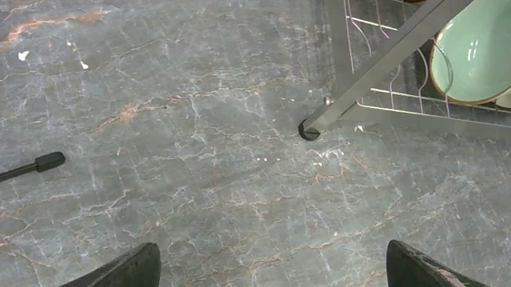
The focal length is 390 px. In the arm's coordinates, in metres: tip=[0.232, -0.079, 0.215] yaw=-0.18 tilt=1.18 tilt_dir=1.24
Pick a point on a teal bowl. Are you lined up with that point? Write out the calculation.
Teal bowl: at (487, 50)
Where the gripper would land if lowered vertically: (190, 284)
Gap right in the image ≈ 0.295 m
Gap up in the image ≈ 0.248 m
Image right, in the arm's axes = (cos(yaw), sin(yaw)) = (cos(-0.18), sin(-0.18)) = (0.984, -0.179)
Image up, in the arm's axes = (-sin(yaw), cos(yaw)) = (0.179, 0.984)
Move = gap right × image right + gap up × image up = 0.295 × (0.984, -0.179) + 0.248 × (0.179, 0.984) = (0.335, 0.191) m
Goal = tip + move = (0.232, -0.079) + (0.335, 0.191) = (0.567, 0.112) m
Distance to move = √(0.335² + 0.191²) = 0.386 m
Lined up (within 0.02 m)? 0.386 ≥ 0.02, so no
